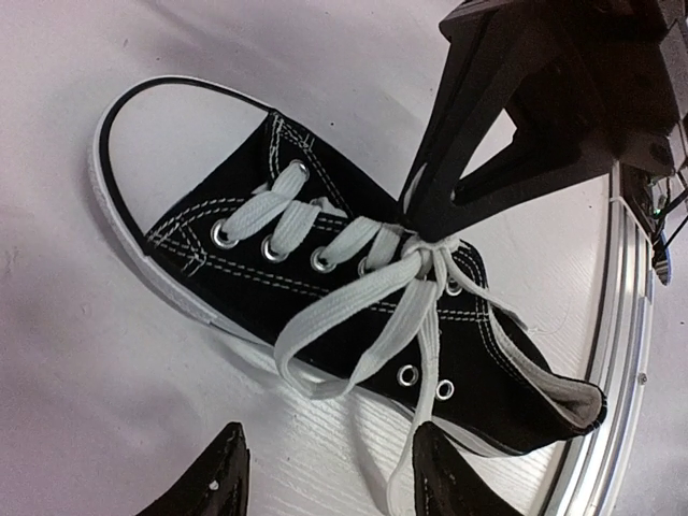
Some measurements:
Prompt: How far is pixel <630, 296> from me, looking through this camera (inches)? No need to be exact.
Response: 10 inches

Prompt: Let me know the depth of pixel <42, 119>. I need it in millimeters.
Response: 128 millimeters

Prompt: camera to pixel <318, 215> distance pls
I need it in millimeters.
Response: 120 millimeters

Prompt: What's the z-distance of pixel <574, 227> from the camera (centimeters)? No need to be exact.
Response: 26 centimeters

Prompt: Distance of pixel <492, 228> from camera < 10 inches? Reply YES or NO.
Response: YES

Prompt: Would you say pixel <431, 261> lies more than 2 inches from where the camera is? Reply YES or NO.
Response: YES

